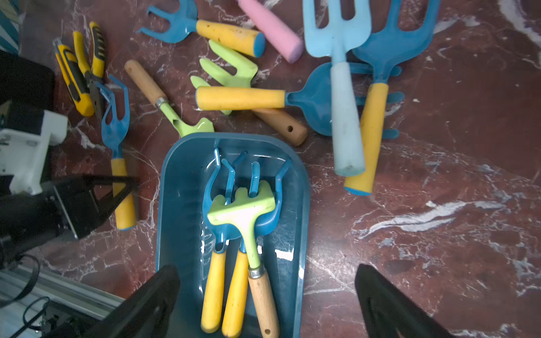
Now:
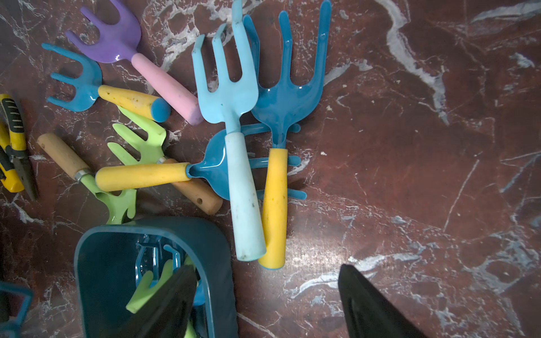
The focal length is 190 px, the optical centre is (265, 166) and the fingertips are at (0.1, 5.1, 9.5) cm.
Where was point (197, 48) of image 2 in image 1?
out of view
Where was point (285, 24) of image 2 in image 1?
out of view
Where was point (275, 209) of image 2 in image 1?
[373, 137]
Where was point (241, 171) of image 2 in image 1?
[349, 95]
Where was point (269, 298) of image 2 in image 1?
[334, 237]
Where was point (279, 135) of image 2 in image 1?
[383, 72]
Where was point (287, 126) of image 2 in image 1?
[391, 66]
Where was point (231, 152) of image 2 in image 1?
[339, 79]
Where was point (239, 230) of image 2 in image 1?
[345, 144]
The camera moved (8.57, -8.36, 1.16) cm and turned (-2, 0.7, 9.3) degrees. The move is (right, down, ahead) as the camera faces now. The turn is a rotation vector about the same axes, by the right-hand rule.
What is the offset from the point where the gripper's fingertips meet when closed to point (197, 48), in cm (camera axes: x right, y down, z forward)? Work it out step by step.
Same point in image 1: out of view, so can't triangulate
Depth ≈ 19.4 cm
Right of the camera ≈ -6.9 cm
Down from the camera ≈ -11.3 cm
Offset = (right, down, depth) - fingertips = (-6.9, -11.3, 19.4) - (0.1, 5.1, 9.5) = (-7.0, -16.4, 9.9) cm
Would closing now pinch that exact spot? no
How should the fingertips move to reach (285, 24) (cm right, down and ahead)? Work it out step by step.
Same point in image 1: out of view, so can't triangulate
Depth ≈ 17.0 cm
Right of the camera ≈ 1.7 cm
Down from the camera ≈ -11.8 cm
Offset = (right, down, depth) - fingertips = (1.7, -11.8, 17.0) - (0.1, 5.1, 9.5) = (1.6, -16.9, 7.5) cm
Would closing now pinch that exact spot? no
